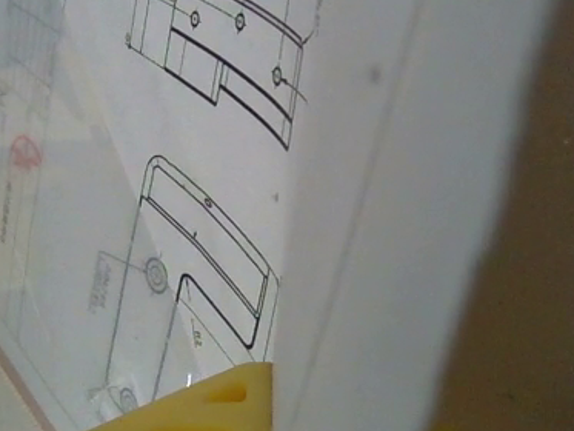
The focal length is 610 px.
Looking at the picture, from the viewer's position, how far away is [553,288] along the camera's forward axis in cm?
8.0

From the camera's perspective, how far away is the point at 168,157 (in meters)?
0.130

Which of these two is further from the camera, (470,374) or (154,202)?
(154,202)

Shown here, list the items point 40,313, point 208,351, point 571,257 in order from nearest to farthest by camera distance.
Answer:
point 571,257, point 208,351, point 40,313

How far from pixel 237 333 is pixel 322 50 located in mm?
59

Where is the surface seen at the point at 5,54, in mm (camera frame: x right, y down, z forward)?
(-86, -49, 178)

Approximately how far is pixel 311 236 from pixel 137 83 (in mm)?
58

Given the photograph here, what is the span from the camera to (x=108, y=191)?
149 millimetres

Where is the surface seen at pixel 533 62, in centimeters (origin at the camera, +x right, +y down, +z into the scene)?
(3.1, -1.9, 7.6)

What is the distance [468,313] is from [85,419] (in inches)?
5.06

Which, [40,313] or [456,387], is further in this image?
[40,313]

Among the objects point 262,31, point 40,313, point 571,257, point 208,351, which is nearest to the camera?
point 571,257

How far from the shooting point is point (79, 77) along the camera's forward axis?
0.495 ft

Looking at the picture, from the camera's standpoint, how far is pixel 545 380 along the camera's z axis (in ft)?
0.273

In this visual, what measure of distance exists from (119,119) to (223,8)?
4.4 centimetres

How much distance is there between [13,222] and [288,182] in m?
0.122

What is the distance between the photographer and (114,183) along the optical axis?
0.480 ft

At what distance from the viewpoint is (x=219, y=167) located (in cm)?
12.0

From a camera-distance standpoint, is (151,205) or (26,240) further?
(26,240)

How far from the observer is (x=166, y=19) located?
0.406ft

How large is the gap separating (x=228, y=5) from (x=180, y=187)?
0.130 ft

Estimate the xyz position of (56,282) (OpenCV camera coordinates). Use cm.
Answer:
(-6.7, 1.9, 17.5)

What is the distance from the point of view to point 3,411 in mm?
219
